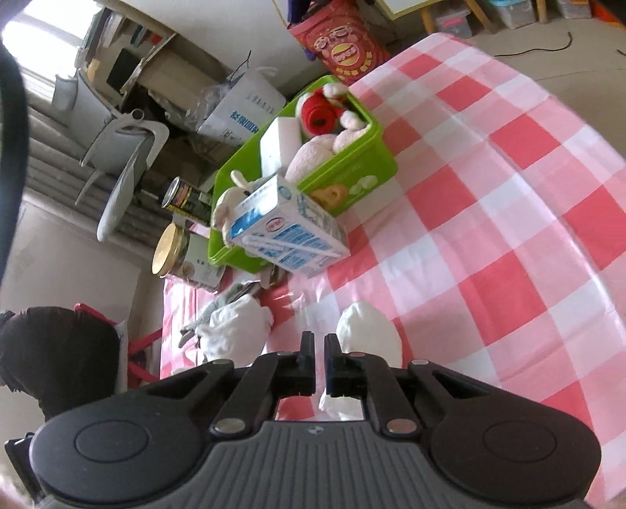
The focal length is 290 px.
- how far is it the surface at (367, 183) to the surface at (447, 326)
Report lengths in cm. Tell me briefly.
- From the surface at (367, 183) to the surface at (447, 326) it is 16.9 cm.
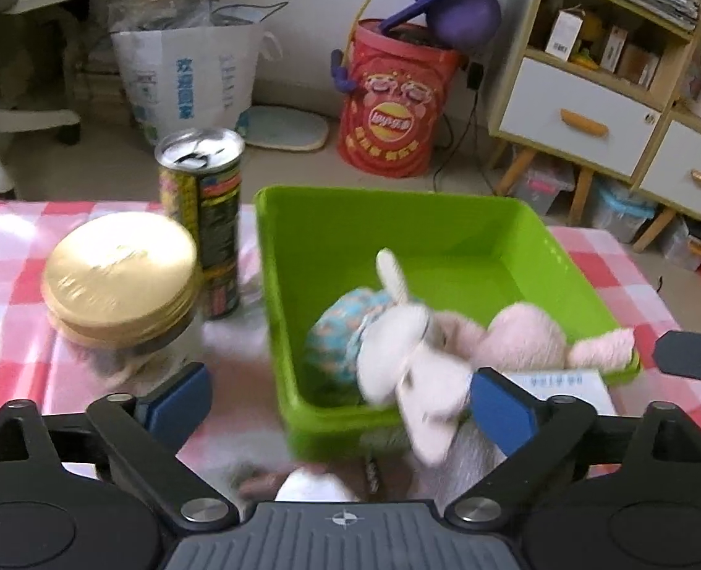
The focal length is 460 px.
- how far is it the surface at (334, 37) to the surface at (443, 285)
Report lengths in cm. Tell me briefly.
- From the surface at (334, 37) to the surface at (443, 285) it is 100.5 cm.
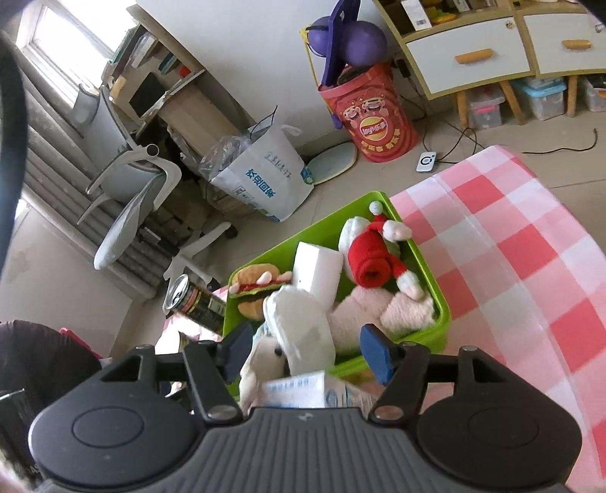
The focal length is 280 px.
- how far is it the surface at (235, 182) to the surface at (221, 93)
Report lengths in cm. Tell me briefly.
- From the surface at (235, 182) to the surface at (221, 93) it is 54.9 cm.
